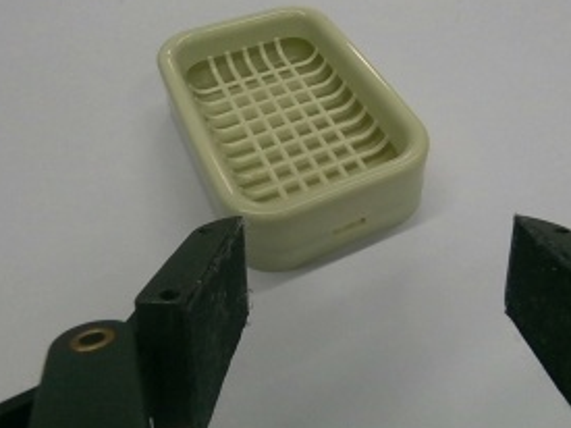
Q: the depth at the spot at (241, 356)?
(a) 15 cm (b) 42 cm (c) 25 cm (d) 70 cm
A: a
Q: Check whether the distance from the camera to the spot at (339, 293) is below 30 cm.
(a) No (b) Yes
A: b
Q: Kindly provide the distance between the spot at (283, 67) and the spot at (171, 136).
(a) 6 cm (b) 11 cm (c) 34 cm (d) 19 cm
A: a
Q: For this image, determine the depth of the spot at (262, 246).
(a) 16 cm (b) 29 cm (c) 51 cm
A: a
